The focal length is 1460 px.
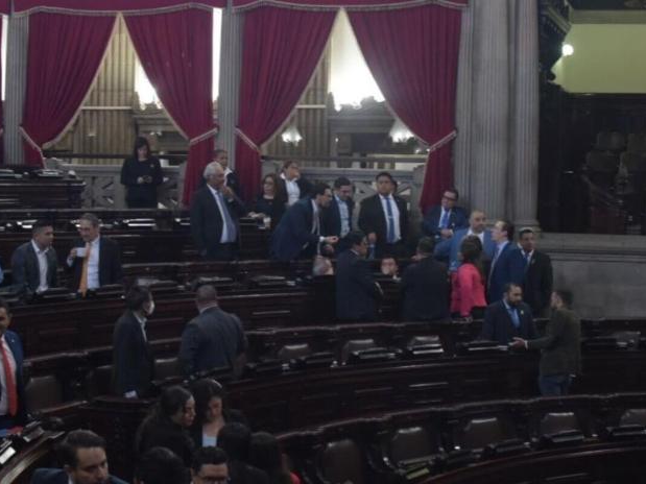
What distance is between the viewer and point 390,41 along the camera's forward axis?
623 inches

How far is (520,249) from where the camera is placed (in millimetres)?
12575

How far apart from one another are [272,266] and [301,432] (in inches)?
198

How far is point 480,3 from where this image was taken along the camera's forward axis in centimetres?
1541

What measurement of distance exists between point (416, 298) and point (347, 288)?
23.2 inches

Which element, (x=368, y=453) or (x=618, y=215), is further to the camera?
(x=618, y=215)

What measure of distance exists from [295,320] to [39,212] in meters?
2.85

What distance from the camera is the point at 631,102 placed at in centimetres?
1785

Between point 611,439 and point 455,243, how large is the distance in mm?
4173

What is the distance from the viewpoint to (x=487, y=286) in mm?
12824

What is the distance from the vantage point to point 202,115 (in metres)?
16.6

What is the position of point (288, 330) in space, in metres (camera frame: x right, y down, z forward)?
(-0.25, 0.64, 10.61)

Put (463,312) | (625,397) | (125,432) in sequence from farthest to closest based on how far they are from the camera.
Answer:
1. (463,312)
2. (625,397)
3. (125,432)

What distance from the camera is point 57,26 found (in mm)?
17148

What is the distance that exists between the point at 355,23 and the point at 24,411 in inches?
352

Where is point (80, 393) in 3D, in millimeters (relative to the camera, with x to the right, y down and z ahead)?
(-1513, 949, 9098)

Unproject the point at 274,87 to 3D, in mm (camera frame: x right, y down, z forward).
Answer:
(-535, -1727, 16233)

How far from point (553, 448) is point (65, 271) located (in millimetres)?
4534

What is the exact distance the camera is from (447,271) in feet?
39.4

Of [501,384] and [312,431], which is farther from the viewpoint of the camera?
[501,384]

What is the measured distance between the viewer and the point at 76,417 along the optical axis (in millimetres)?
8293

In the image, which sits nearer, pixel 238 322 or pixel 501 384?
pixel 238 322

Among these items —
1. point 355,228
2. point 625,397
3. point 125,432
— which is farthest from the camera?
point 355,228
